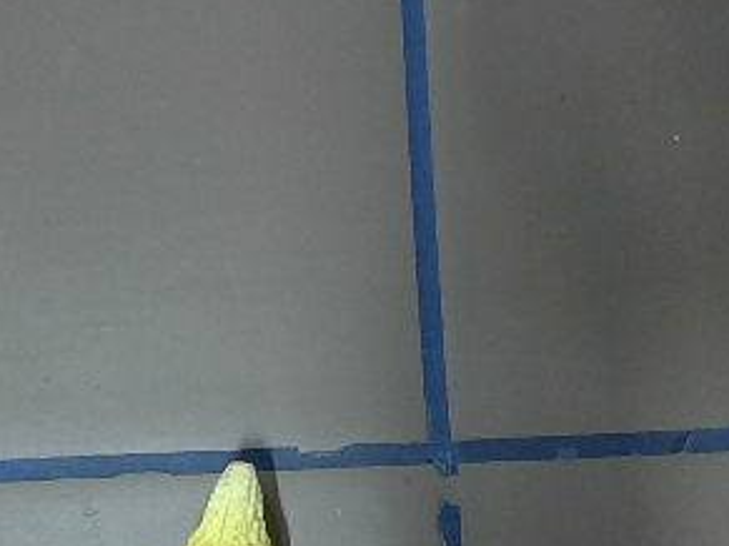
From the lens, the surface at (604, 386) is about 52 cm away.
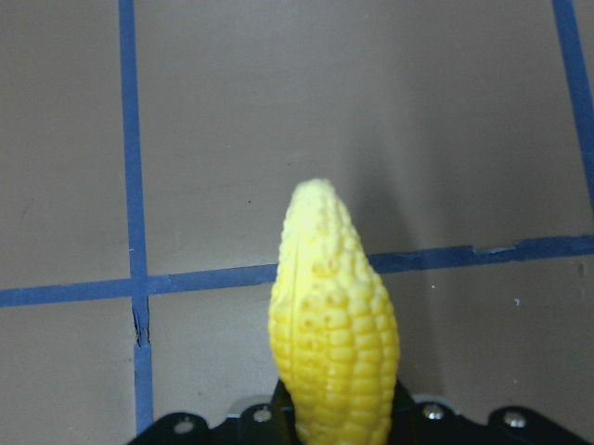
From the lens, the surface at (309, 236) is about 14 cm away.
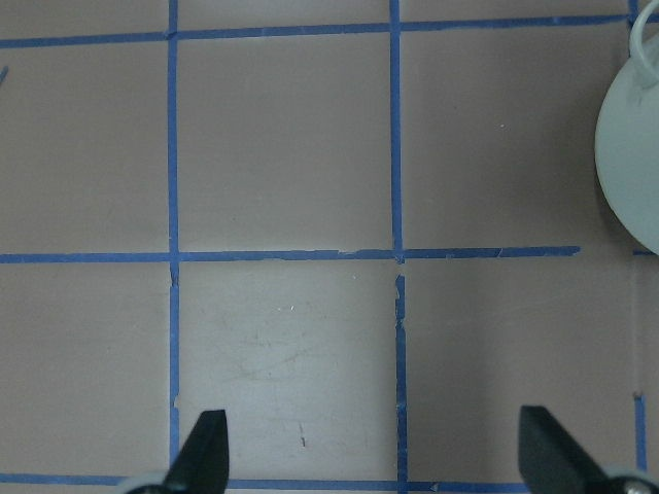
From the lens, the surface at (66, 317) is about 51 cm away.
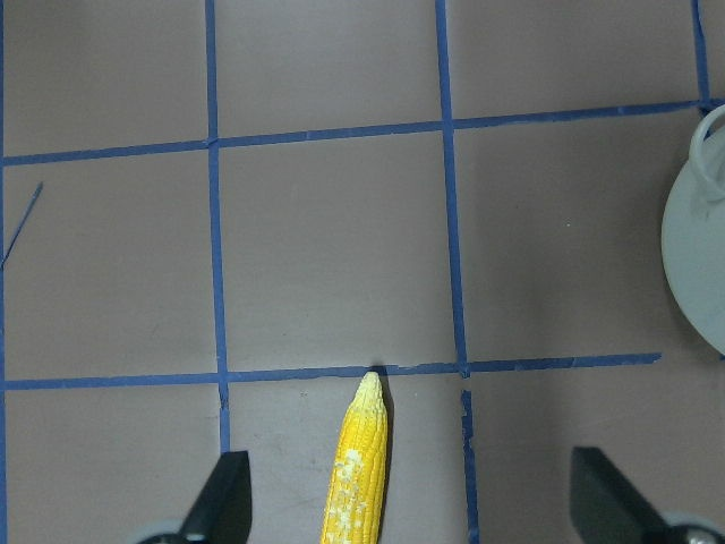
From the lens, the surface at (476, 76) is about 52 cm away.
